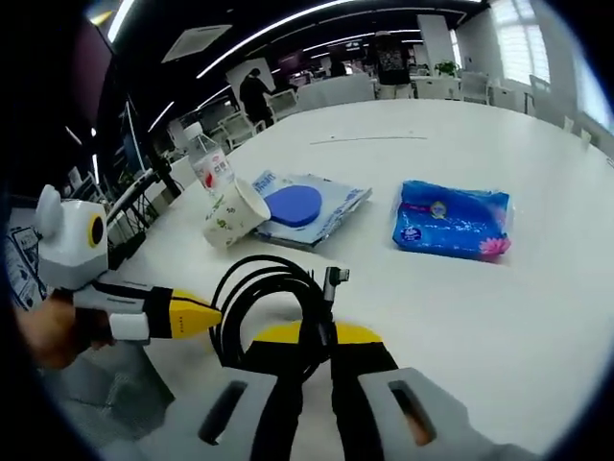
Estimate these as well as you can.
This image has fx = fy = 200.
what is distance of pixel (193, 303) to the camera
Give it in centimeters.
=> around 13.3 cm
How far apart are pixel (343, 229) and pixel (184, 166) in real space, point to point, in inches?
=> around 83.5 in
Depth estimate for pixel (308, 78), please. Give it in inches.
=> around 109.1 in
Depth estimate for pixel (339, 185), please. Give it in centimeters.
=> around 28.1 cm
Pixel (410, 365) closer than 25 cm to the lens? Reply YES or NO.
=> YES
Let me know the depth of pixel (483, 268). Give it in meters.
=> around 0.141 m
